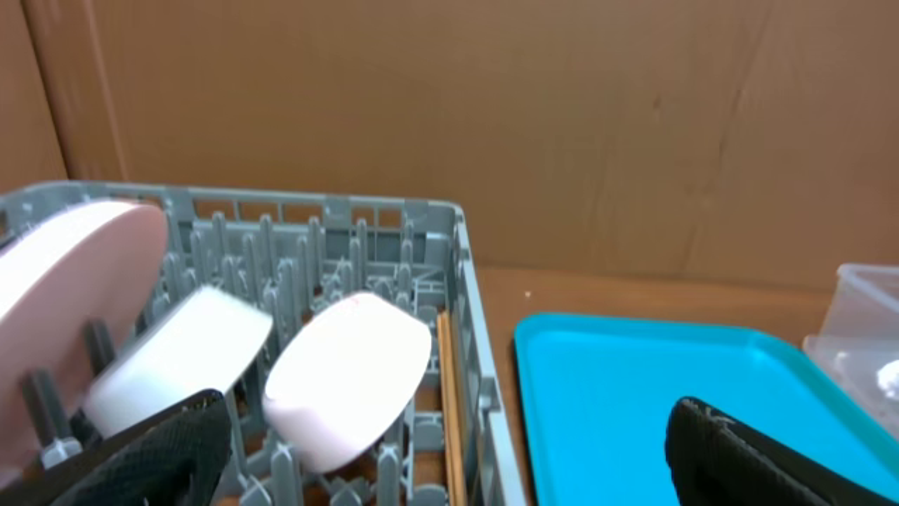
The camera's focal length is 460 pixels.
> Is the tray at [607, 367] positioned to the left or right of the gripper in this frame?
right
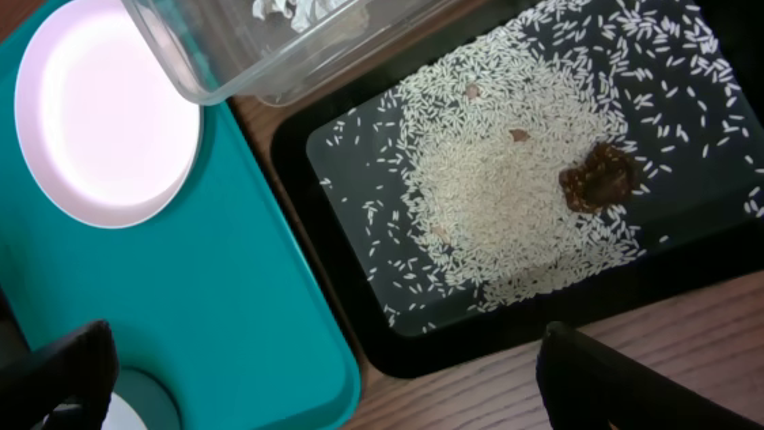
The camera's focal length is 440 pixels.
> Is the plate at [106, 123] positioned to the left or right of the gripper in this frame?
left
